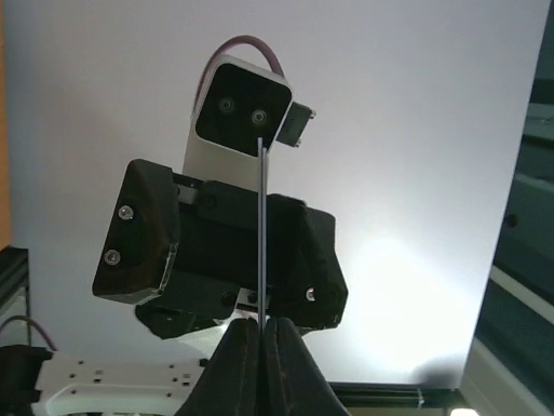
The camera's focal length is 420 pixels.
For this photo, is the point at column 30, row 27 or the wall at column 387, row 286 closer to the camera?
The point at column 30, row 27 is nearer.
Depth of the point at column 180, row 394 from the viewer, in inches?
That's 19.8 in.
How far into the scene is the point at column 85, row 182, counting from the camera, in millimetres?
I'd estimate 753 mm.
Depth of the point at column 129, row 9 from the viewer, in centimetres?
Somewhere near 68.6 cm.
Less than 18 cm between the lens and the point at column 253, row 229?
no
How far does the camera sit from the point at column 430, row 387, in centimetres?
It's roughly 98.9 cm from the lens.
